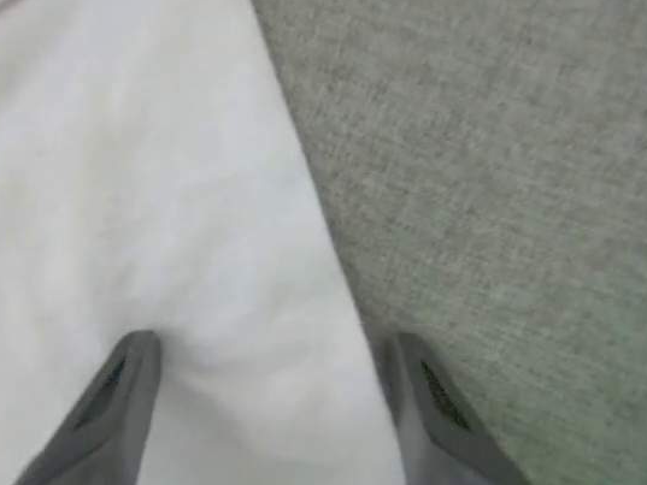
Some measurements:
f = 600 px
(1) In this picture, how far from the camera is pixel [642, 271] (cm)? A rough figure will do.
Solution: 9 centimeters
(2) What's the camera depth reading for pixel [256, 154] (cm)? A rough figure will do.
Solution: 10 centimeters
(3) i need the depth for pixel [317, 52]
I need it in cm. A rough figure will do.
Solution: 10 centimeters
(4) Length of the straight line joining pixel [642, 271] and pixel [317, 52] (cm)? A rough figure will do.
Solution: 6 centimeters
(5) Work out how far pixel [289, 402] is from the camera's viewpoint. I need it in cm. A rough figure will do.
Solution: 9 centimeters
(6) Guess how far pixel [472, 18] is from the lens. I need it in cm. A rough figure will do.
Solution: 10 centimeters
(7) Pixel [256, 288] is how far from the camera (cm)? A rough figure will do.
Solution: 9 centimeters
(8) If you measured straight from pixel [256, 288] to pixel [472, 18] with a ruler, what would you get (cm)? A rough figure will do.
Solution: 5 centimeters
